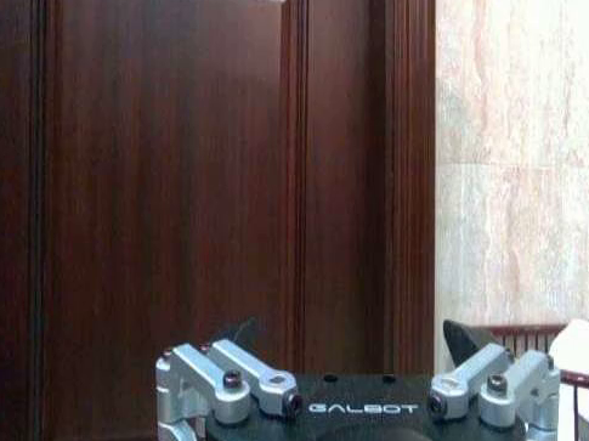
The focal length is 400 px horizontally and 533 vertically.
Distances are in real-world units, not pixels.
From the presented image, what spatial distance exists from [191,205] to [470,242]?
18.26 inches

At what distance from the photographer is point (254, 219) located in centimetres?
69.5

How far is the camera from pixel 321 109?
694mm

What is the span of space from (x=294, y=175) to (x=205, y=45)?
0.224 metres

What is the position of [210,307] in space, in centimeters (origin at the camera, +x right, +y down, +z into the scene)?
(-14.2, 11.2, 69.6)

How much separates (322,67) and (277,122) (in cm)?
10.8

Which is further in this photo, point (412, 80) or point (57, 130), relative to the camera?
point (57, 130)

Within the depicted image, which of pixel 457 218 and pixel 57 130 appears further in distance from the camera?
pixel 57 130

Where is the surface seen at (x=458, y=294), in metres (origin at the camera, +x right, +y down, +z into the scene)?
(0.260, 0.088, 0.608)

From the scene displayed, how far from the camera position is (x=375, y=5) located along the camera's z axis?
663 millimetres

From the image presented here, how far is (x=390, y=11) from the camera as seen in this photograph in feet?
1.996

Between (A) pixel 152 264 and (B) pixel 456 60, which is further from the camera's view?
(A) pixel 152 264

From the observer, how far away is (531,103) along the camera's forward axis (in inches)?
24.16

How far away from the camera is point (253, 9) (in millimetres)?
685

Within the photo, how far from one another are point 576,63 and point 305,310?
561 millimetres

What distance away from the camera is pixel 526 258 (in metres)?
0.615

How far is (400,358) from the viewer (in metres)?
0.595

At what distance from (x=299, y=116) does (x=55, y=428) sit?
55.5cm

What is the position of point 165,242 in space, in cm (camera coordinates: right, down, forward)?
(-21.5, 2.7, 68.8)

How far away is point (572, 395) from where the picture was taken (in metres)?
0.443

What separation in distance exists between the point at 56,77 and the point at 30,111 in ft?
0.183
